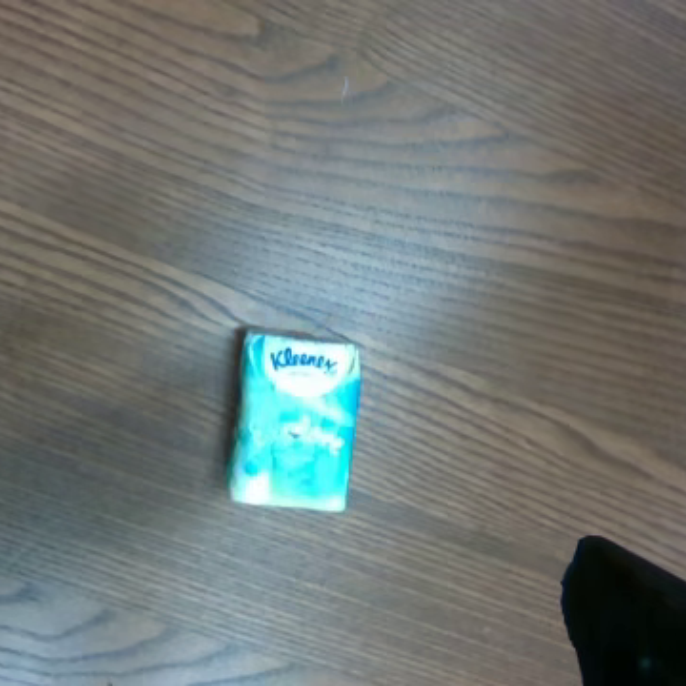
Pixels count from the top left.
required jaw opening for the pale green packet at 300,372:
2 inches
the pale green packet at 300,372 long side:
3 inches
